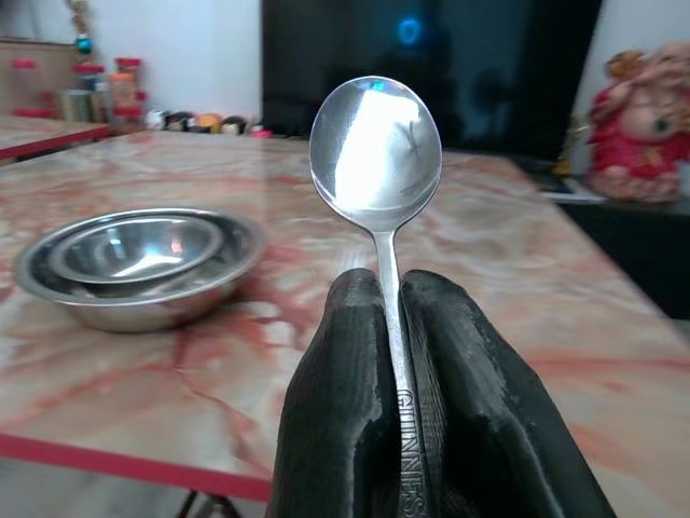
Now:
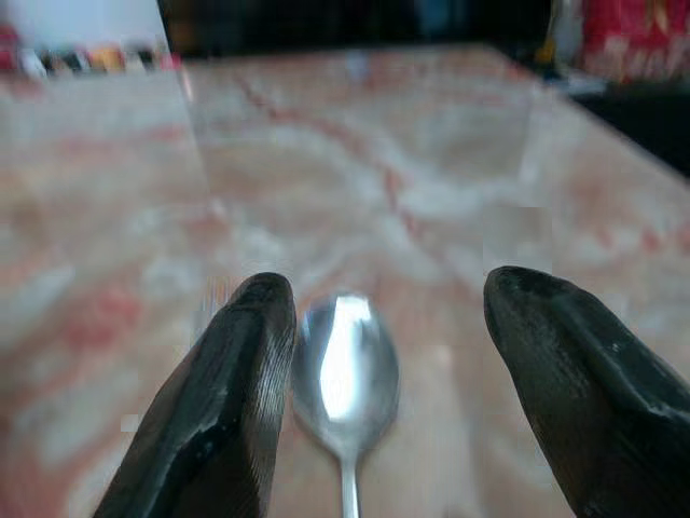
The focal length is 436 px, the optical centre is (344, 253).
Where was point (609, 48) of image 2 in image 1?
[611, 172]
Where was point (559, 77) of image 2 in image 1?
[565, 186]
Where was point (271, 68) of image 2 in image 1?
hidden
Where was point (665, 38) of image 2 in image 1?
[656, 173]
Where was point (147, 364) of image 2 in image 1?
[314, 269]
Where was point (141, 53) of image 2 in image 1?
[238, 123]
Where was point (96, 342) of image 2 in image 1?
[287, 260]
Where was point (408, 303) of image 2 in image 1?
[432, 267]
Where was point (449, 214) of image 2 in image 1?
[458, 240]
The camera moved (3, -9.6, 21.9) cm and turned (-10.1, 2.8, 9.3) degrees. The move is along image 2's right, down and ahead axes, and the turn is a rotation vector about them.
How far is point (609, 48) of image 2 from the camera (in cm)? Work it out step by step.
Same point in image 1: (611, 172)
Lens distortion: small
Corrected for the turn = (611, 172) rotated by (10.1, -2.8, -9.3) degrees = (574, 50)
Parallax in x = 574 − 609 = -35 px
Pixels from centre = 574 − 344 = 230 px
Depth = (focal length × move right − pixels from centre × move ahead) / parallax = (436 × 3 − 230 × 21.9) / (-35) = (1308 − 5037) / (-35) = -3729 / (-35) = 106.5 cm
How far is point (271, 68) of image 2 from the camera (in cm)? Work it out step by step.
Same point in image 1: hidden, so can't triangulate
Estimated depth ≈ 67.9 cm
